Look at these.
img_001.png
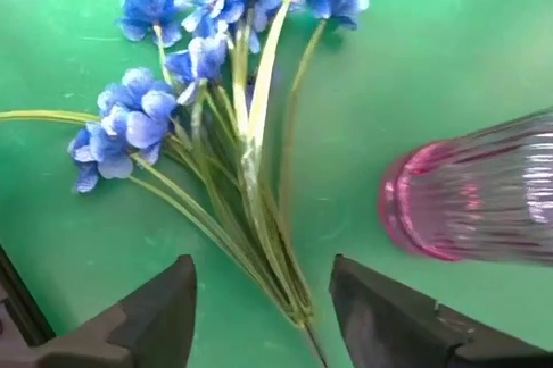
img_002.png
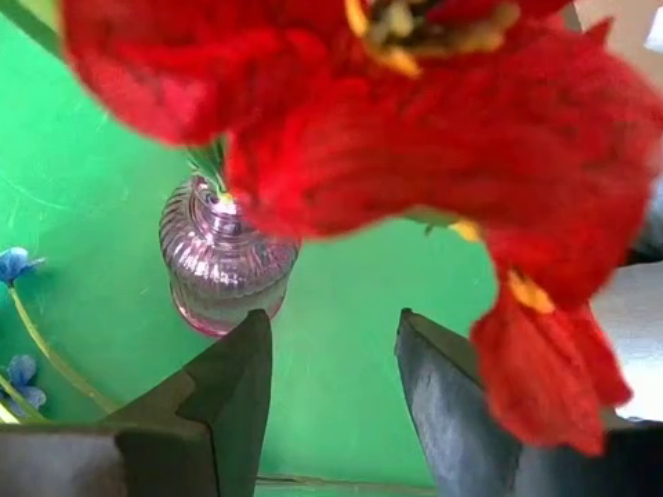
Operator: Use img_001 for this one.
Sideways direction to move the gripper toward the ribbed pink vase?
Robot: right
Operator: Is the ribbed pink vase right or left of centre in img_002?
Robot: left
